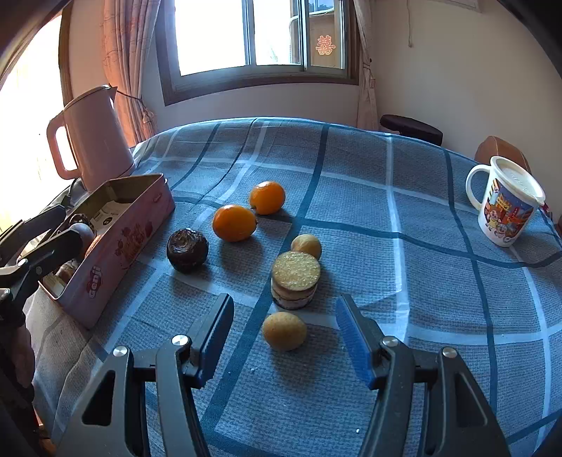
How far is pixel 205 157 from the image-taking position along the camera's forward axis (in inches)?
13.50

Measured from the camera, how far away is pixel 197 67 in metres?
0.90

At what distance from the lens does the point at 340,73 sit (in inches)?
60.93

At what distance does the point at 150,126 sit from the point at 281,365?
1120 mm

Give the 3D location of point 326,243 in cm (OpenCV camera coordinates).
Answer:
(4.0, 0.1, 20.1)

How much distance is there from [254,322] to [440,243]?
208mm

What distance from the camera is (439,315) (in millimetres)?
134

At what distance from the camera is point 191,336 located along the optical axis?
0.248 feet

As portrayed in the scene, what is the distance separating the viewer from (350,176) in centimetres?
28.5

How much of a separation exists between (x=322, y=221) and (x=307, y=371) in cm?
14.9

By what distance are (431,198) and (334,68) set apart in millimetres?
1998

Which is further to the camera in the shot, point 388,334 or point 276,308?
point 276,308

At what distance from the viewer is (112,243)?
16.3 centimetres

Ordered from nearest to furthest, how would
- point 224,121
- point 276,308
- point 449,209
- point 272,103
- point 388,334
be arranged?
point 388,334 < point 276,308 < point 449,209 < point 224,121 < point 272,103

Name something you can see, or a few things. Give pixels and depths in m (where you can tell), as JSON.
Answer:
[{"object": "pink kettle", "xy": [93, 140]}, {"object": "lidded cartoon mug", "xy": [506, 202]}, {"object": "round cake", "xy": [296, 285], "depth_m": 0.138}, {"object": "pink tin box", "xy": [116, 253], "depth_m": 0.168}, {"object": "dark purple fruit", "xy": [187, 250], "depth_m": 0.172}]

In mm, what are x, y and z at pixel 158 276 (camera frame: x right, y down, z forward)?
(-116, 32, 176)

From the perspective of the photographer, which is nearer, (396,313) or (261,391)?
(261,391)

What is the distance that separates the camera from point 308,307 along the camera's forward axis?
15.4 centimetres
